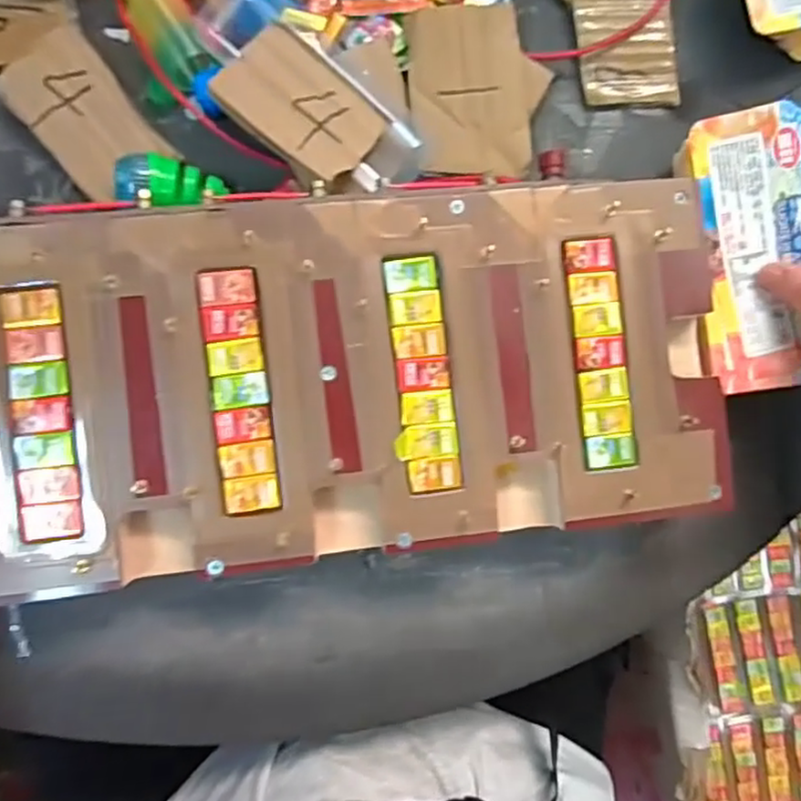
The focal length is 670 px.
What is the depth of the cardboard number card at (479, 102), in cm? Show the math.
Edges: (486, 5), (486, 176)
Real size ≈ 9.8 cm
Apparent size = 176 - 5 = 171 px
Depth = focal length * real size / apparent size = 670 * 9.8 / 171 = 38.4 cm
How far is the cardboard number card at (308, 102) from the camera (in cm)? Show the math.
Edges: (240, 51), (360, 162)
Real size ≈ 8.7 cm
Apparent size = sqrt((360 - 240)^2 + (162 - 51)^2) = 163 px
Depth = focal length * real size / apparent size = 670 * 8.7 / 163 = 35.8 cm
